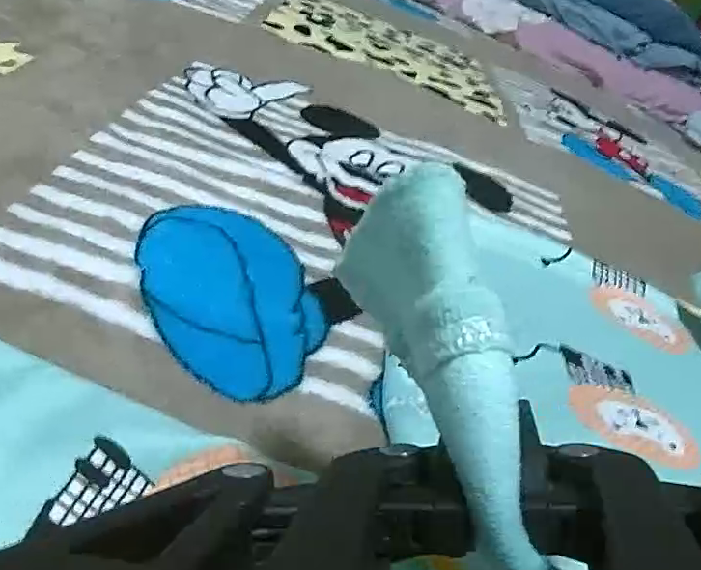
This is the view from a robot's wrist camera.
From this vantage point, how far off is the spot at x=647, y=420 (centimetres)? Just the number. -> 29.6
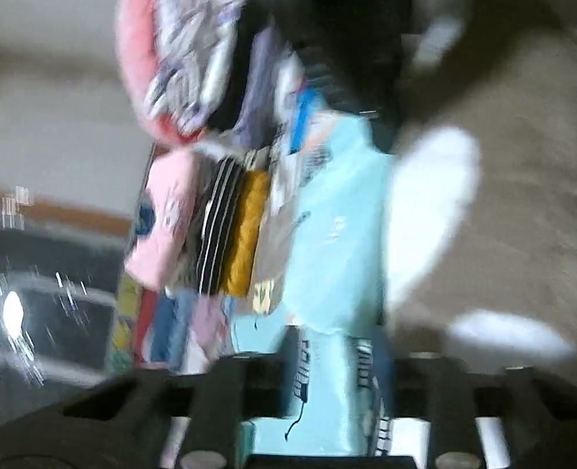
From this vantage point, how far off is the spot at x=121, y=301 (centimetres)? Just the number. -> 178.7
